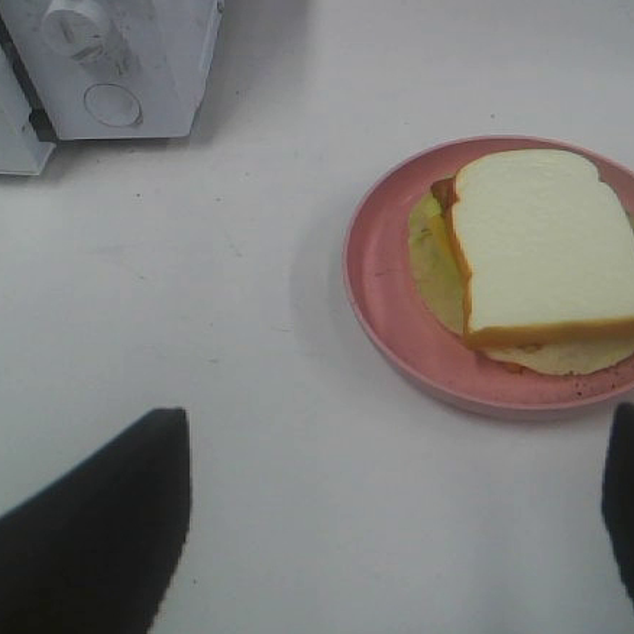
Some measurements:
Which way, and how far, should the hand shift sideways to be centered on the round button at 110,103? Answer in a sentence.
To be in line with the round button at 110,103, the fingertips should slide 18.4 centimeters to the left.

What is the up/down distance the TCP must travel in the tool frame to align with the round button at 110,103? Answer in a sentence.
In tool coordinates, the vertical delta from the gripper's pointing axis to the round button at 110,103 is 0.3 centimeters up.

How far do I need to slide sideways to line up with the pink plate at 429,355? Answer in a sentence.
Laterally, the pink plate at 429,355 lies away from the gripper tips by 2.3 centimeters to the right.

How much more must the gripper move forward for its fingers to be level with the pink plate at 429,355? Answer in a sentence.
Along the tool axis, the pink plate at 429,355 sits beyond the tool tip by 26.5 centimeters.

